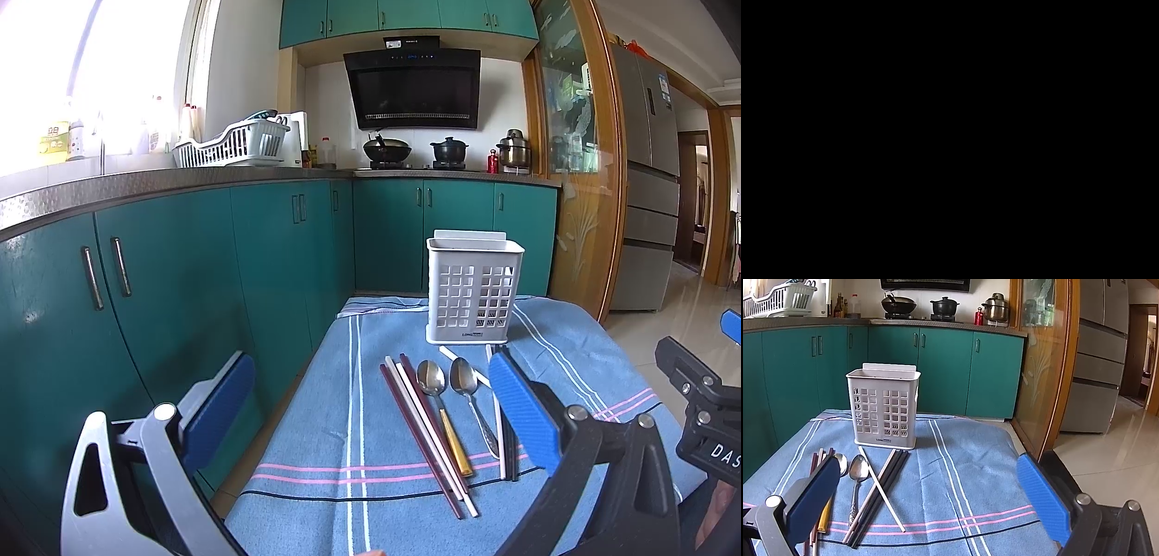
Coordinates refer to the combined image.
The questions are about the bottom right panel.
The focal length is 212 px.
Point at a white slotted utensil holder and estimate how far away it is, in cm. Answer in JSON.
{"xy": [884, 410], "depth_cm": 41.6}
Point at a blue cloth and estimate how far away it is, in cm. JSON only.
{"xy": [949, 481], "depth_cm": 35.3}
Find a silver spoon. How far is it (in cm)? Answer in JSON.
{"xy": [857, 481], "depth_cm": 33.0}
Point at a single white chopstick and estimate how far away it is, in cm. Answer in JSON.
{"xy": [882, 491], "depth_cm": 30.1}
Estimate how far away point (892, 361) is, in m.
1.691
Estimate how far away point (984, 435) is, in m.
0.497
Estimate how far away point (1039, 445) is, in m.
1.188
